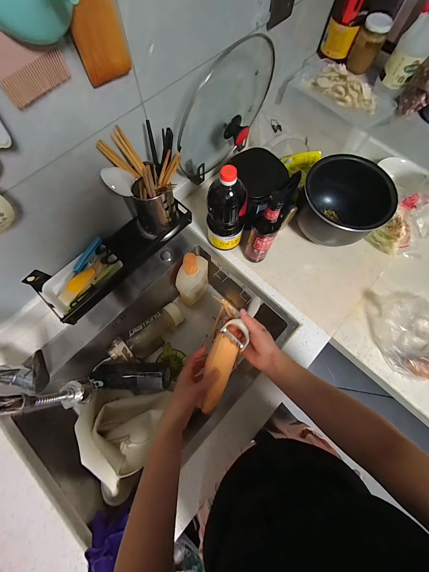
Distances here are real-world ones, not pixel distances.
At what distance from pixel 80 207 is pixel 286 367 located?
1.740ft

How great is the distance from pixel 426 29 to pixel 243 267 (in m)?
0.724

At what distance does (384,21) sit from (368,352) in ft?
2.868

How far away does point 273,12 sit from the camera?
520 millimetres

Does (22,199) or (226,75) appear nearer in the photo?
(22,199)

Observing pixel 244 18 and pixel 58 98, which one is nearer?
pixel 58 98

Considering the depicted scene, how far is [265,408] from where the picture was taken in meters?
0.566

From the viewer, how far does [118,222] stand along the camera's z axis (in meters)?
0.603

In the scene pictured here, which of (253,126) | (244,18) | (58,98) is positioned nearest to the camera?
(58,98)

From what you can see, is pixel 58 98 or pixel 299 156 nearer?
pixel 58 98

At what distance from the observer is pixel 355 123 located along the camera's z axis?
25.30 inches

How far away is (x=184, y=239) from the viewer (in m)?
0.716

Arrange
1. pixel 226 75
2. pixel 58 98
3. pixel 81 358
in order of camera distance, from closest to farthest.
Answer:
pixel 58 98, pixel 226 75, pixel 81 358

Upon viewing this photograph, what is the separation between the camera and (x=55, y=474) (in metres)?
0.517

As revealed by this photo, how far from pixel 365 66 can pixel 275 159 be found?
0.392m

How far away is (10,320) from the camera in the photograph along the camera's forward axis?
0.549 meters

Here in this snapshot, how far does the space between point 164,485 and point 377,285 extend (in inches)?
27.07

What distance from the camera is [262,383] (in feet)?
1.905

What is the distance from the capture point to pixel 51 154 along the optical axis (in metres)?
0.390

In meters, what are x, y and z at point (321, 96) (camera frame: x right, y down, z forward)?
(0.301, -0.529, 0.653)

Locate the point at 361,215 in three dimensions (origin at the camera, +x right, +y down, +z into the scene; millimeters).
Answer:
(401, -192, 637)

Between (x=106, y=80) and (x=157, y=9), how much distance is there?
0.494ft

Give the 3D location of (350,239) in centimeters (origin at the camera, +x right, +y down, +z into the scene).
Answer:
(36.2, -12.4, 61.9)
